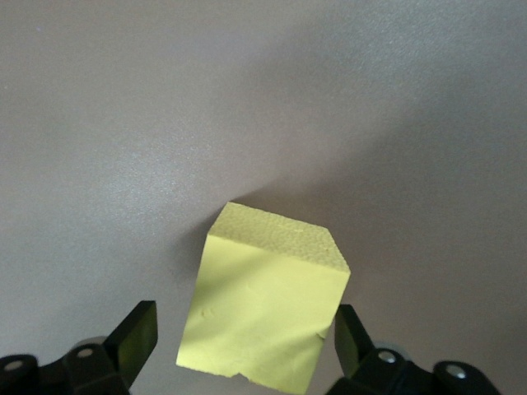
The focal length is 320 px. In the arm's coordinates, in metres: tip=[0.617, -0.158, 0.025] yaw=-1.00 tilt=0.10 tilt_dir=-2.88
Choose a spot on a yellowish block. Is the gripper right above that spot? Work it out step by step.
Yellowish block: pixel (263, 316)
Going straight down, the gripper lands at: (246, 321)
Error right in the picture ~ 0.011 m
Error up in the picture ~ 0.020 m
Picture right, in the arm's axes = (cos(yaw), sin(yaw)) = (cos(-1.00), sin(-1.00)) = (0.540, -0.841)
Picture up, in the arm's axes = (-sin(yaw), cos(yaw)) = (0.841, 0.540)
Move = error right * picture right + error up * picture up = 0.011 * (0.540, -0.841) + 0.020 * (0.841, 0.540) = (0.023, 0.002) m
Target = tip + move = (0.617, -0.158) + (0.023, 0.002) = (0.640, -0.156) m
Length of the move = sqrt(0.023**2 + 0.002**2) = 0.023 m
Lined up (within 0.02 m)? 0.023 >= 0.02, so no
